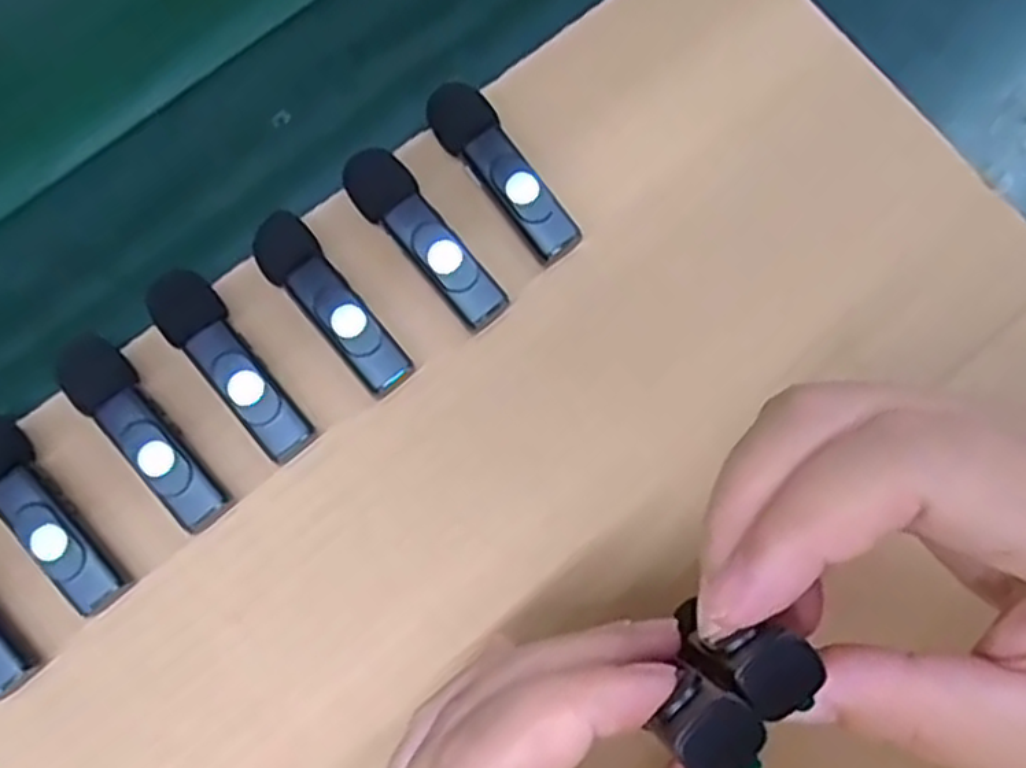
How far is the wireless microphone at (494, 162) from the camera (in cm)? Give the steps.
Edges: (437, 88), (564, 255)
True size across the line of sight ≈ 6.6 cm
Size in the image = √((564 - 437)² + (255 - 88)²) = 210 px
Focal length ≈ 930 px
Distance = focal length × true size / size in the image = 930 × 6.6 / 210 = 29.2 cm
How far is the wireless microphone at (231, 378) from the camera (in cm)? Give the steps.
Edges: (162, 277), (295, 455)
True size across the line of sight ≈ 6.6 cm
Size in the image = √((295 - 162)² + (455 - 277)²) = 222 px
Distance = focal length × true size / size in the image = 930 × 6.6 / 222 = 27.6 cm
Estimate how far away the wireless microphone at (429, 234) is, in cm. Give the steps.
Edges: (354, 155), (489, 323)
True size across the line of sight ≈ 6.6 cm
Size in the image = √((489 - 354)² + (323 - 155)²) = 216 px
Distance = focal length × true size / size in the image = 930 × 6.6 / 216 = 28.4 cm
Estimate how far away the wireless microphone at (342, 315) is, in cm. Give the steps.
Edges: (263, 222), (392, 388)
True size across the line of sight ≈ 6.3 cm
Size in the image = √((392 - 263)² + (388 - 222)²) = 210 px
Distance = focal length × true size / size in the image = 930 × 6.3 / 210 = 27.9 cm
